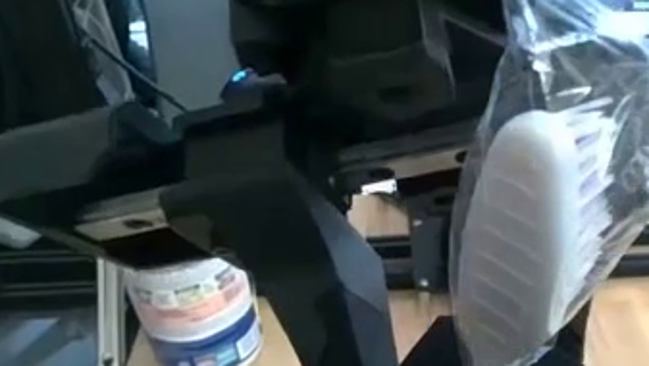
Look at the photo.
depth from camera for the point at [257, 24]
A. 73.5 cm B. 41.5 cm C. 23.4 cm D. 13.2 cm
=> D
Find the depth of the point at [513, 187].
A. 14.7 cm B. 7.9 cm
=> B
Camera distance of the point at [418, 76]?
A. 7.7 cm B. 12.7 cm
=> B
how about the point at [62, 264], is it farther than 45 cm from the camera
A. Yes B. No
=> A
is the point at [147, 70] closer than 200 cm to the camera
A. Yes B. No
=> A
